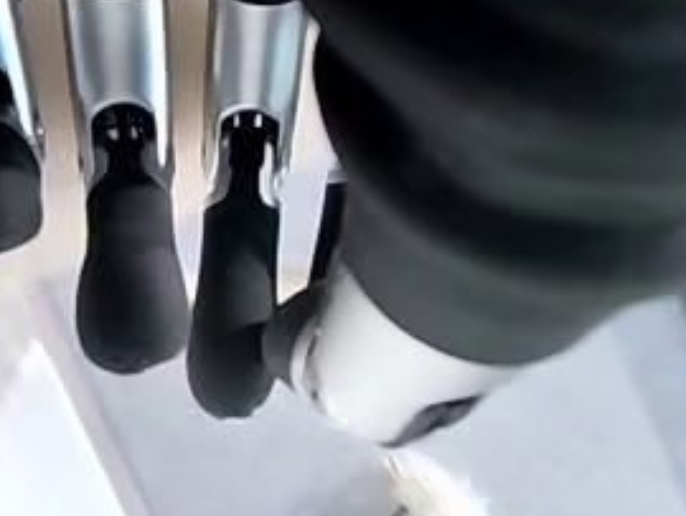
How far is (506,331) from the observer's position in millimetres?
80

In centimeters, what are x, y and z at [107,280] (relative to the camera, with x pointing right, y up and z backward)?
(-3.9, -0.4, -12.6)

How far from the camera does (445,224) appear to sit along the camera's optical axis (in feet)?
0.222

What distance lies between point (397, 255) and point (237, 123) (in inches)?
2.85

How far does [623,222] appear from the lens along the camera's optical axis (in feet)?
0.208

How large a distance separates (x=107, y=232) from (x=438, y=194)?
0.080m

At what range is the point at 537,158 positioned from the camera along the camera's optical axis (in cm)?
5.9

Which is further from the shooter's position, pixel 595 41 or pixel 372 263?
pixel 372 263

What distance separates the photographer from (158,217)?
13.6 centimetres

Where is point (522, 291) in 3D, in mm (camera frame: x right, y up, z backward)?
(15, -3, -71)

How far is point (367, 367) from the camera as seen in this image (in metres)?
0.103

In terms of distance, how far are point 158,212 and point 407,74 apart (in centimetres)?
8.5

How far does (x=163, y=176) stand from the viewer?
0.471 ft

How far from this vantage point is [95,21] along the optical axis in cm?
12.3

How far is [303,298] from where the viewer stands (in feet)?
0.393

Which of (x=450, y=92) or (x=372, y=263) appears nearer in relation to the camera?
(x=450, y=92)

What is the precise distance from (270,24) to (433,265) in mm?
66

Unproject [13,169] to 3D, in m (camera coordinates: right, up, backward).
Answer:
(-0.052, 0.014, -0.119)
